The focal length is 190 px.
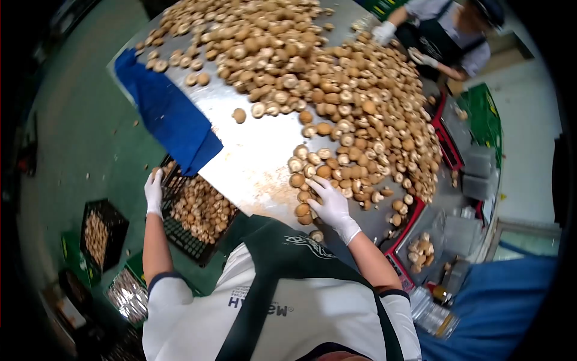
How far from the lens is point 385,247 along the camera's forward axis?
55.3 cm

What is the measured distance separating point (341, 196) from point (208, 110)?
448 millimetres

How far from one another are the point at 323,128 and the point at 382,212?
0.380 meters

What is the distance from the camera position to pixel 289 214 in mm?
530

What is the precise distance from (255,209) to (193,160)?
226 millimetres

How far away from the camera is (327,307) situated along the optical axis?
0.191 meters

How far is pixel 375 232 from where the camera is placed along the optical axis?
62.4 centimetres

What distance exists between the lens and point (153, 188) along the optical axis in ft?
1.390

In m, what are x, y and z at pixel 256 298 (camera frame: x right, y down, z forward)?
(-0.034, 0.138, 0.184)

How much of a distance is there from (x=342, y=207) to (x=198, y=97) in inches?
20.37

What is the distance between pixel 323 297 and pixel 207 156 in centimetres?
44.8

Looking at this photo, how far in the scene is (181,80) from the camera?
0.453m

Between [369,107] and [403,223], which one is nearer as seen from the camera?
[369,107]

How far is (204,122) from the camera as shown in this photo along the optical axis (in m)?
0.473

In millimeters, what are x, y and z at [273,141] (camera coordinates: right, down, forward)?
(-36, -114, 526)

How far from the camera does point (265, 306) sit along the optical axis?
181mm

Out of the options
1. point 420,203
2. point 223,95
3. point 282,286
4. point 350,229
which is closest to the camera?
point 282,286

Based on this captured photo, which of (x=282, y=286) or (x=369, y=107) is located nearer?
(x=282, y=286)

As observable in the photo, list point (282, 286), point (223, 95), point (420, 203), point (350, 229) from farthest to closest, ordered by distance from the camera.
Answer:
1. point (420, 203)
2. point (223, 95)
3. point (350, 229)
4. point (282, 286)

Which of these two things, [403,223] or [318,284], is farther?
[403,223]

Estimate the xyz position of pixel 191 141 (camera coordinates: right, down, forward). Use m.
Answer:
(-0.266, -0.110, 0.468)

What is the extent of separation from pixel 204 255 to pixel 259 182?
1.828 feet

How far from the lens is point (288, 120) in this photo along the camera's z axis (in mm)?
537
